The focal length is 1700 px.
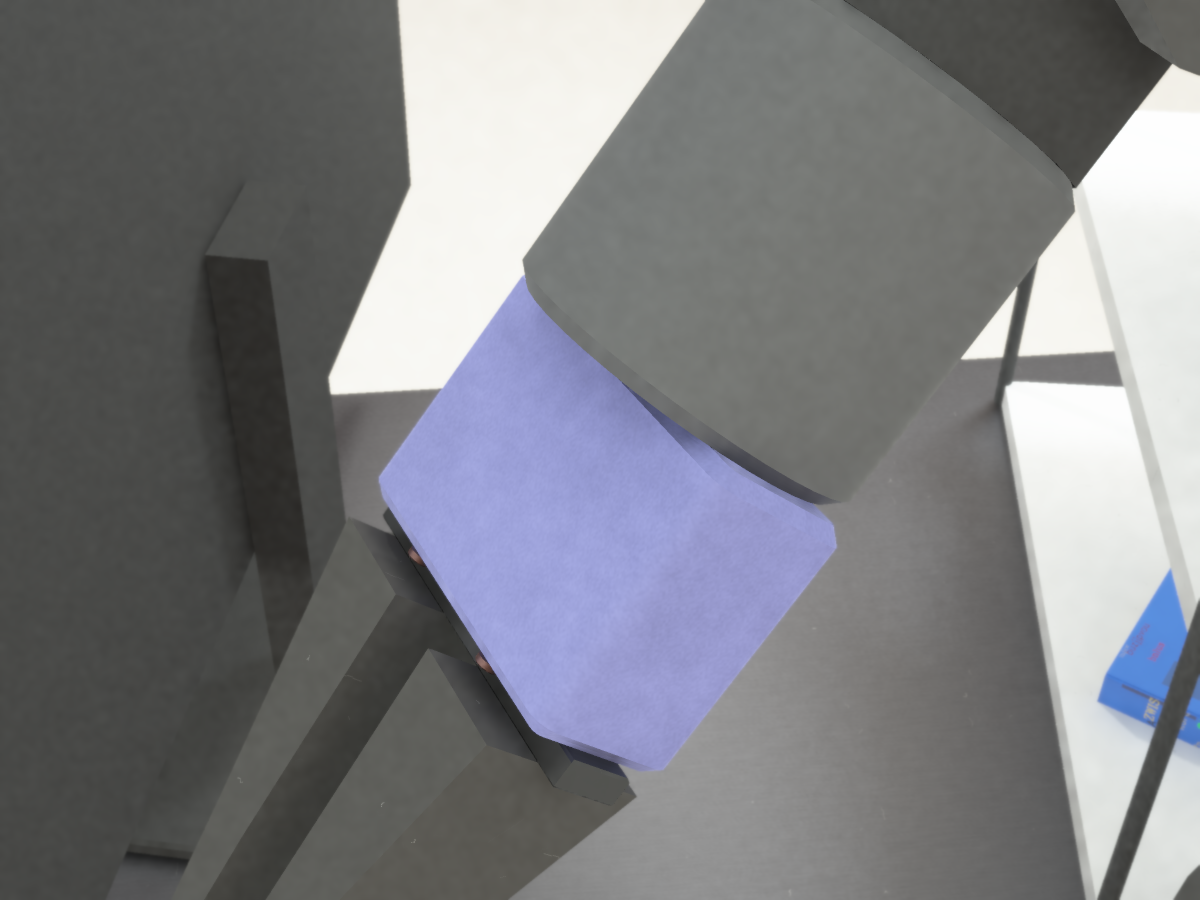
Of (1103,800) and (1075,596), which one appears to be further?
(1075,596)

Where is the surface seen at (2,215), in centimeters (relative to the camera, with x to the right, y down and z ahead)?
(-17.2, -6.7, 49.0)

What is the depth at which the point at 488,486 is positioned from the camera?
307 mm

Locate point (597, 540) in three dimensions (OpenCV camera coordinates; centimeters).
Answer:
(0.0, 1.5, 28.1)

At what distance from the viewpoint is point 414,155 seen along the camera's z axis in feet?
8.005

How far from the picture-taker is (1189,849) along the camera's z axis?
773 mm

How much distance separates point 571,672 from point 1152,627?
643mm

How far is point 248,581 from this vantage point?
903mm

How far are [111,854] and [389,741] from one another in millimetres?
370

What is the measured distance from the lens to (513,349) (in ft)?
1.041

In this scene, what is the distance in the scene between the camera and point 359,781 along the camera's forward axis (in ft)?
0.991

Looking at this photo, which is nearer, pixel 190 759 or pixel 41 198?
pixel 41 198

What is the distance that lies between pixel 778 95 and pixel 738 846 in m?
0.578

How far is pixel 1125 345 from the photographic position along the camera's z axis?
75.4cm

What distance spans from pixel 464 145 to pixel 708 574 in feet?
7.372

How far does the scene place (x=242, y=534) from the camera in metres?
0.745

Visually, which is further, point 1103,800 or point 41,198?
point 1103,800

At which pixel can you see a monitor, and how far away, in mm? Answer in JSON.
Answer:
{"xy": [170, 392], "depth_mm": 639}
